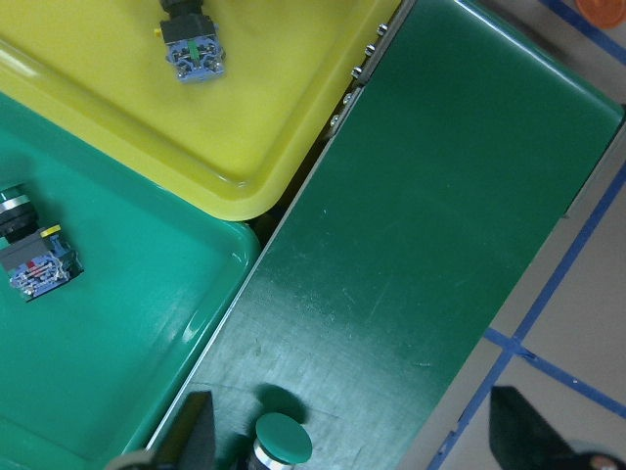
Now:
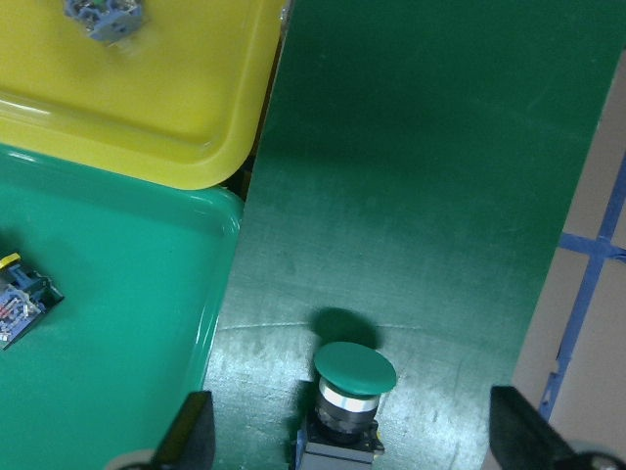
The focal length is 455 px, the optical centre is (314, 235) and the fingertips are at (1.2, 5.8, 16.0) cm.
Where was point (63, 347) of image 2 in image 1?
[69, 310]
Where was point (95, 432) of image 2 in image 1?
[73, 387]
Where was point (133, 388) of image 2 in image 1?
[117, 360]
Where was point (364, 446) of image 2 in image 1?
out of view
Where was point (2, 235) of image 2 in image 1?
[48, 204]
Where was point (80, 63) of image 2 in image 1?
[161, 92]
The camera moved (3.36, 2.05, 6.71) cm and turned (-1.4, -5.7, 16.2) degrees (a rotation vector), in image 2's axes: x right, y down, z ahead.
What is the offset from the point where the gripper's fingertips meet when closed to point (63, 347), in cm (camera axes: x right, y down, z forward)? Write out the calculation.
Same point in image 1: (69, 310)
Lens distortion: small
Without the rotation = (69, 310) rotated by (1.4, 5.7, -16.2) degrees = (152, 352)
Parallax in x = 152 - 63 = 89 px
Pixels from centre = 152 - 314 = -162 px
Depth = (focal length * move right - pixels from centre * move ahead) / parallax = (455 * 3.36 - (-162) * 6.71) / 89 = (1528.8 - (-1087.02)) / 89 = 2615.82 / 89 = 29.4 cm
Right of the camera = (x - centre x) * depth / focal length = (63 - 314) * 29.4 / 455 = -16.2 cm
Down from the camera = (y - centre y) * depth / focal length = (347 - 235) * 29.4 / 455 = 7.2 cm
From the fingertips = (right, down, depth) - fingertips = (-16.2, 7.2, 29.4) - (1.2, 5.8, 16.0) = (-17.4, 1.4, 13.4) cm
If I closed now, would that point be between the fingertips? no
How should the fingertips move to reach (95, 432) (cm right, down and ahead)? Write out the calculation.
Same point in image 1: (73, 387)
Lens distortion: small
Without the rotation = (73, 387) rotated by (1.4, 5.7, -16.2) degrees = (176, 421)
Parallax in x = 176 - 95 = 81 px
Pixels from centre = 176 - 314 = -138 px
Depth = (focal length * move right - pixels from centre * move ahead) / parallax = (455 * 3.36 - (-138) * 6.71) / 81 = (1528.8 - (-925.98)) / 81 = 2454.78 / 81 = 30.3 cm
Right of the camera = (x - centre x) * depth / focal length = (95 - 314) * 30.3 / 455 = -14.6 cm
Down from the camera = (y - centre y) * depth / focal length = (432 - 235) * 30.3 / 455 = 13.1 cm
From the fingertips = (right, down, depth) - fingertips = (-14.6, 13.1, 30.3) - (1.2, 5.8, 16.0) = (-15.8, 7.3, 14.3) cm
If I closed now, would that point be between the fingertips? no
